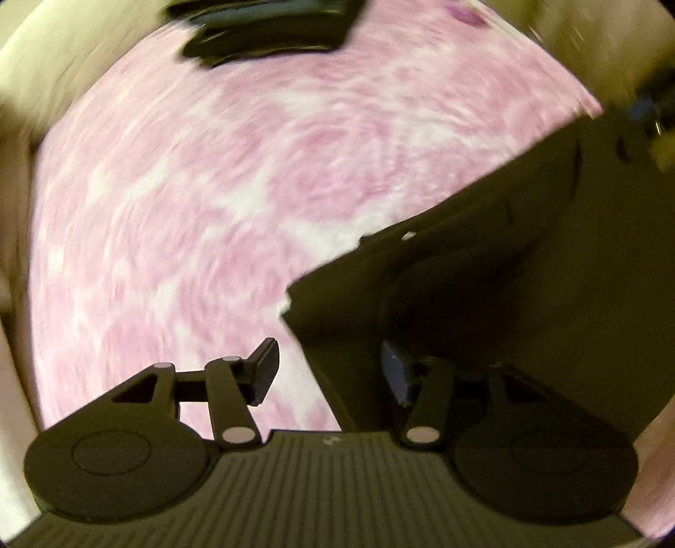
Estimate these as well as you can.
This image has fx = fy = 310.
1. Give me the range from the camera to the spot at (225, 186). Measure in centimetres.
29.2 cm
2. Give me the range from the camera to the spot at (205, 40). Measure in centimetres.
31.5 cm
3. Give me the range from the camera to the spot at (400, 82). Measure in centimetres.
27.3 cm
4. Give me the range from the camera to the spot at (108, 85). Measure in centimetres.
44.5 cm
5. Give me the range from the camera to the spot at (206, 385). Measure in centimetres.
8.3 cm
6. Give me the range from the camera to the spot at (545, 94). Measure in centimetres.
23.1 cm
